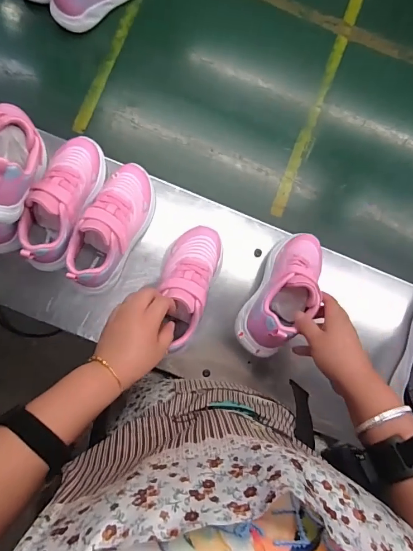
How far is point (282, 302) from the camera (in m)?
0.48
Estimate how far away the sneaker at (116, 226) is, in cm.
54.3
